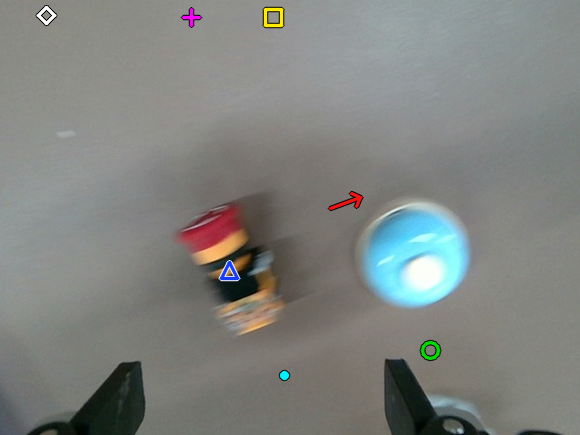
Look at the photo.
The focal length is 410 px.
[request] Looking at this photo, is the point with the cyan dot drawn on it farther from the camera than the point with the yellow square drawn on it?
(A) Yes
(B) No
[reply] A
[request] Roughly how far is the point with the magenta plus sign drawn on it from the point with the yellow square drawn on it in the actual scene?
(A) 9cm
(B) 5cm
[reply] B
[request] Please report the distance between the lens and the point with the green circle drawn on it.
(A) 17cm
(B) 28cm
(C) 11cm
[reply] B
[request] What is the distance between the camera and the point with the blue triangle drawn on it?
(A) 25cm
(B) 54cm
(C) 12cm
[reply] A
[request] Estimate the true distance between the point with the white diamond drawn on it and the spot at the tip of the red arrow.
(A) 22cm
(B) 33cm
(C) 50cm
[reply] A
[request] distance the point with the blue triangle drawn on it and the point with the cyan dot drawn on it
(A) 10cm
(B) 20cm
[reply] A
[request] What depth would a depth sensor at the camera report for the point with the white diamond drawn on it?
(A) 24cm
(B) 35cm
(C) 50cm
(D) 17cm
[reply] A
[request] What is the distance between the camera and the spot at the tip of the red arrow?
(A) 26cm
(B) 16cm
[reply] A
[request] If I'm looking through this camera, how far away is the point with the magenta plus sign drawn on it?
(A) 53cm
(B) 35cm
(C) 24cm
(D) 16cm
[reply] C
